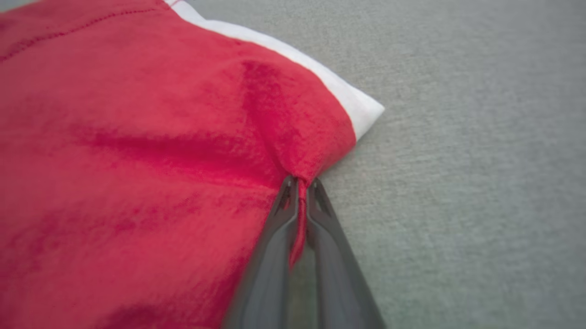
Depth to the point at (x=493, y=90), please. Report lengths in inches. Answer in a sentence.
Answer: Seen from the camera, the point at (x=493, y=90) lies at a depth of 4.6 inches.
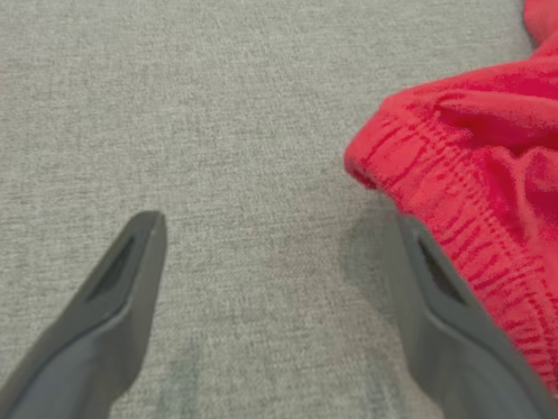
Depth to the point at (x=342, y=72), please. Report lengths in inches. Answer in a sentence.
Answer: Seen from the camera, the point at (x=342, y=72) lies at a depth of 8.3 inches.
